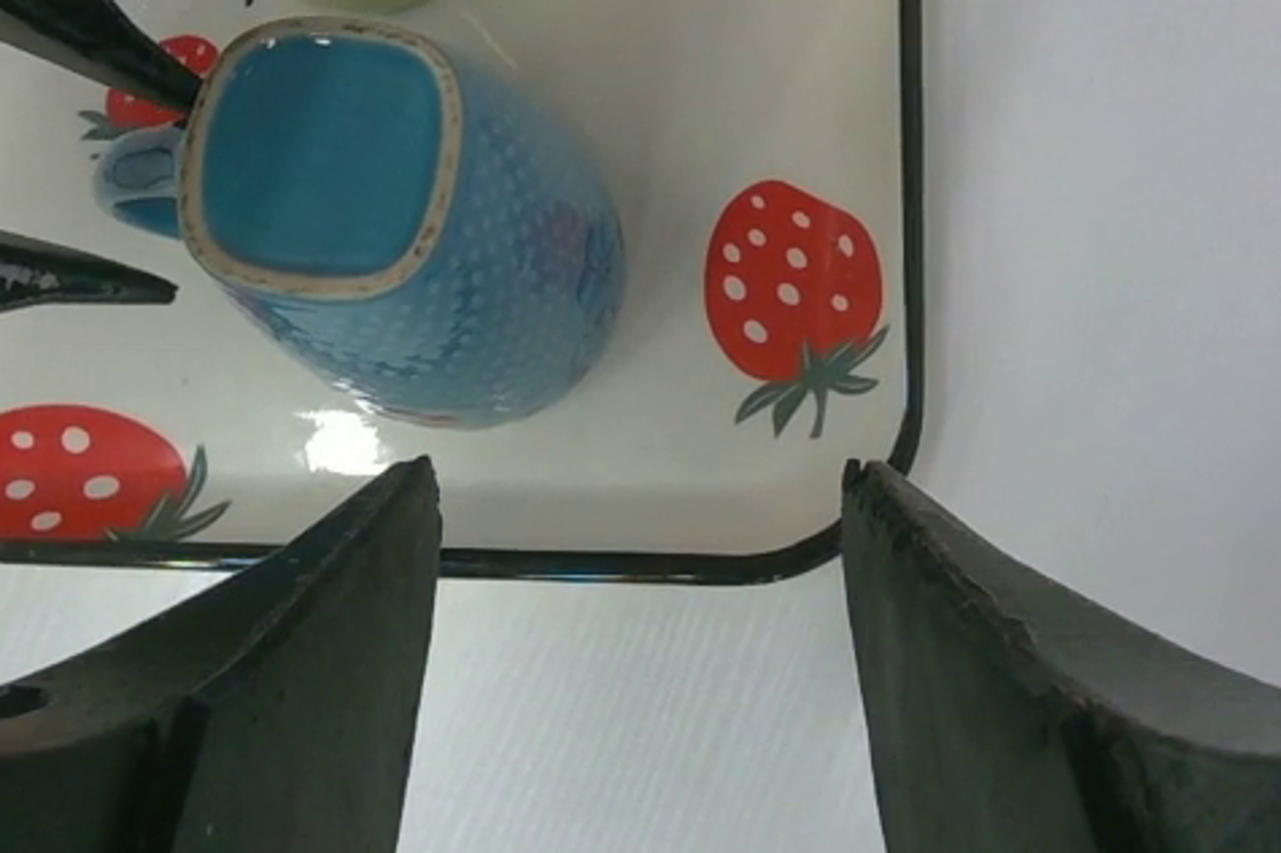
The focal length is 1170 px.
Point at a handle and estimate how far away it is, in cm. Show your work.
Location: (136, 179)
Opposite edges: (136, 224), (139, 129)
Span in pixels = √((139 − 136)² + (224 − 129)²) = 95 px
Real span ≈ 2.1 cm
Distance = focal length × real span / span in pixels = 1170 × 2.1 / 95 = 25.9 cm
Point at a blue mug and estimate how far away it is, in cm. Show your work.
Location: (373, 187)
Opposite edges: (281, 345), (494, 70)
Span in pixels = √((494 − 281)² + (345 − 70)²) = 348 px
Real span ≈ 6.4 cm
Distance = focal length × real span / span in pixels = 1170 × 6.4 / 348 = 21.5 cm
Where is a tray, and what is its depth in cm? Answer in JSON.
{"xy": [55, 435], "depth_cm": 30.7}
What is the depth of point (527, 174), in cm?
22.0
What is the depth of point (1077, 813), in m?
0.07
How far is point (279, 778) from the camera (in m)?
0.08
